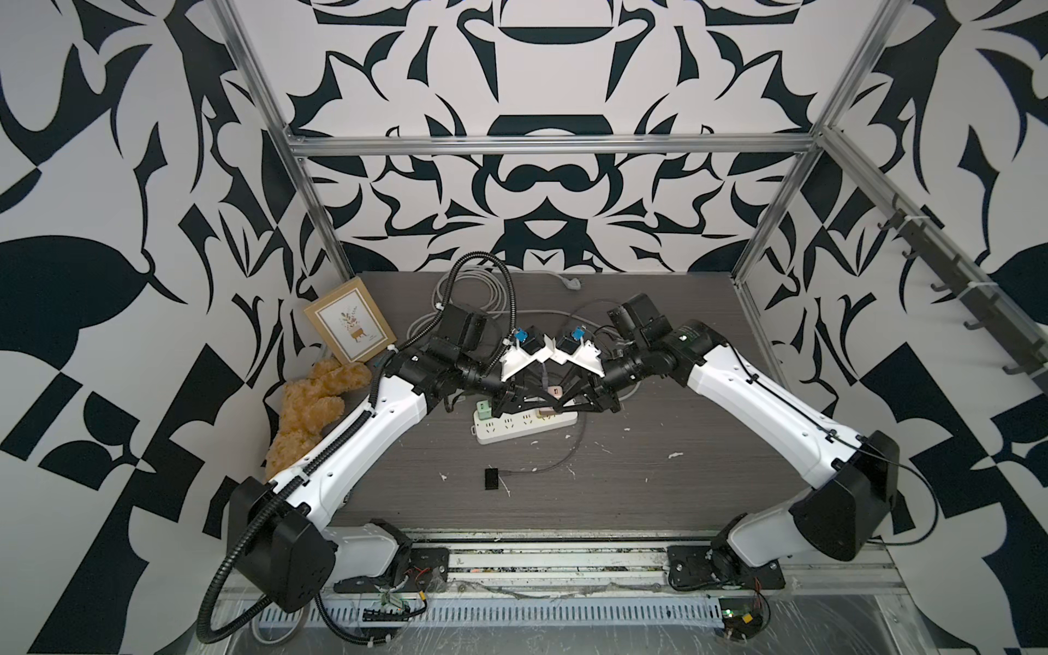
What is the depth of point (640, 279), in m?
1.23
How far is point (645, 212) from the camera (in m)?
1.11
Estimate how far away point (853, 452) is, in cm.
43.2
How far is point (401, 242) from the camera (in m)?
1.18
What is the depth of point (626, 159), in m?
0.99
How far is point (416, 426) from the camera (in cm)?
53.7
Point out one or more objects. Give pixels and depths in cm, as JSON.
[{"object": "wooden picture frame", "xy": [347, 319], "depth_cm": 98.6}]
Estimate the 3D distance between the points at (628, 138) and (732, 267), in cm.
56.6
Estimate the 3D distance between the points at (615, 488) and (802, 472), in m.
0.45
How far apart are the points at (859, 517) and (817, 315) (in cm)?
66.8
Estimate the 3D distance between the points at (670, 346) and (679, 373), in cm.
3.6
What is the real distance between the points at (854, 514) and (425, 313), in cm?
94.4
